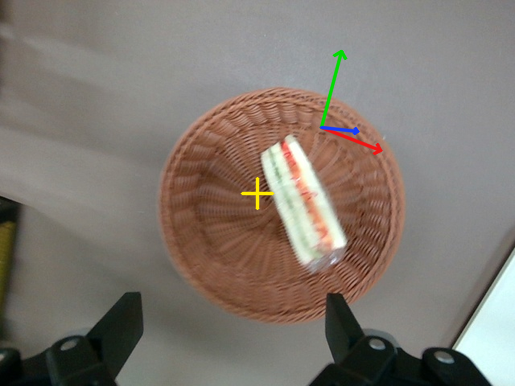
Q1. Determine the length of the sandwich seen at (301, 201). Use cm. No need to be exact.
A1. 16

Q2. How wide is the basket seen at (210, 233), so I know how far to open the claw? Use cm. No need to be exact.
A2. 29

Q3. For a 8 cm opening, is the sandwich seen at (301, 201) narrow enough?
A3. yes

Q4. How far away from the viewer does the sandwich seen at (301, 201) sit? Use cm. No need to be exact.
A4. 32

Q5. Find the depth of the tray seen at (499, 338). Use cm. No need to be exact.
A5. 45

